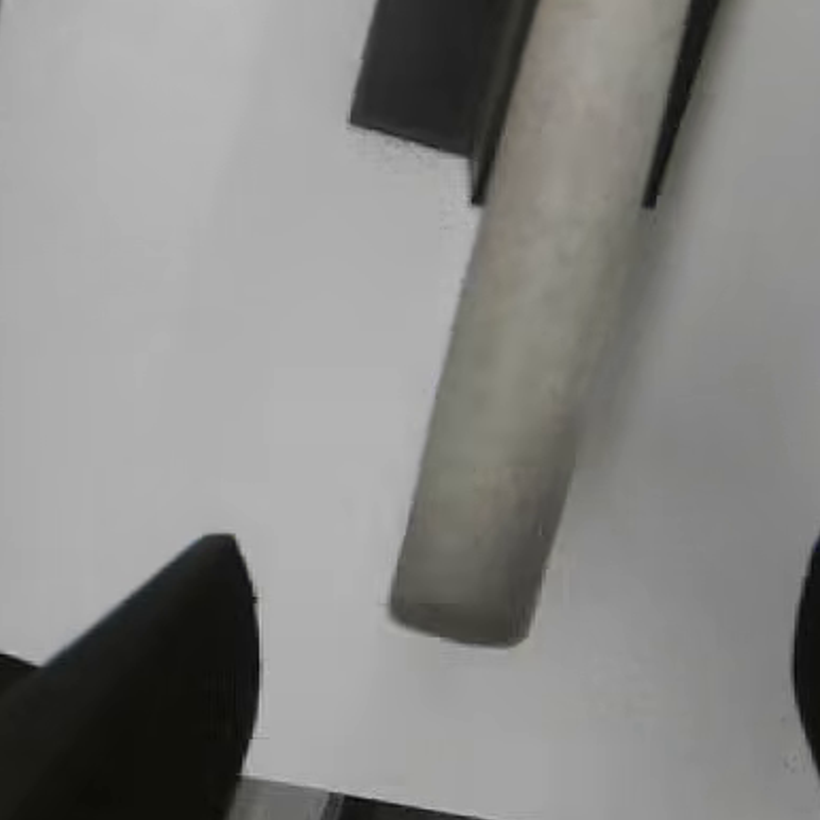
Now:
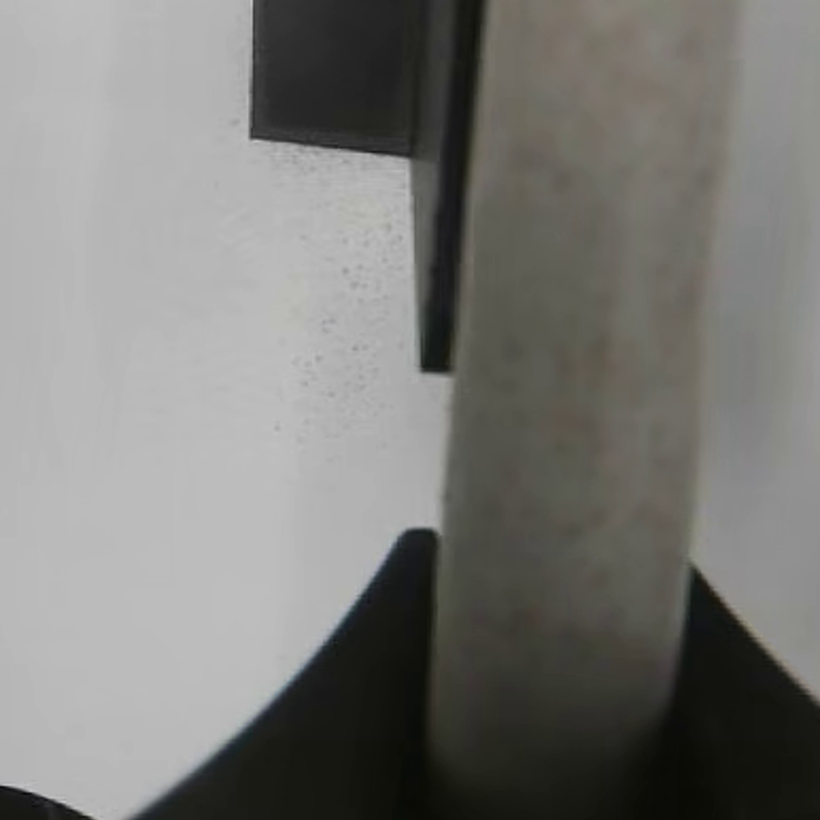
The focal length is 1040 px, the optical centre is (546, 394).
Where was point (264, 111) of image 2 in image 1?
[362, 105]
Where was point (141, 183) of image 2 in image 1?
[258, 149]
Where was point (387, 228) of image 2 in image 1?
[440, 211]
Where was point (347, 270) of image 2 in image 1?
[404, 241]
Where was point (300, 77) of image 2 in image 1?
[394, 82]
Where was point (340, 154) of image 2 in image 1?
[414, 147]
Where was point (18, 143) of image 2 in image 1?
[172, 105]
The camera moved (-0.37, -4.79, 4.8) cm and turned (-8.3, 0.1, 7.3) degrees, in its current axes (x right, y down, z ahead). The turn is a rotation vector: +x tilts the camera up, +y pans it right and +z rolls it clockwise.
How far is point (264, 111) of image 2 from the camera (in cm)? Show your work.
In image 1: (362, 105)
Lens distortion: small
With the camera's turn undone = (362, 105) rotated by (8.3, -0.1, -7.3) degrees = (304, -37)
Disparity in y = -37 - 111 = -148 px
Pixels from centre = -37 - 394 = -431 px
Depth = (focal length * move down - pixels from centre * move ahead) / disparity = (1040 * (-4.79) - (-431) * 4.8) / (-148) = (-4981.6 - (-2068.8)) / (-148) = -2912.8 / (-148) = 19.7 cm
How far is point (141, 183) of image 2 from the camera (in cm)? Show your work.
In image 1: (258, 149)
Lens distortion: small
With the camera's turn undone = (258, 149) rotated by (8.3, -0.1, -7.3) degrees = (203, 25)
Disparity in y = 25 - 183 = -158 px
Pixels from centre = 25 - 394 = -369 px
Depth = (focal length * move down - pixels from centre * move ahead) / disparity = (1040 * (-4.79) - (-369) * 4.8) / (-158) = (-4981.6 - (-1771.2)) / (-158) = -3210.4 / (-158) = 20.3 cm
